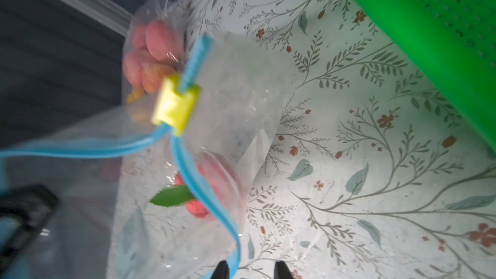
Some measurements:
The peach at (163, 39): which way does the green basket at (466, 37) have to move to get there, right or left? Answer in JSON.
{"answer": "left"}

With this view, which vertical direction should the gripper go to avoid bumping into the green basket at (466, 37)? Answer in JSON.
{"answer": "down"}

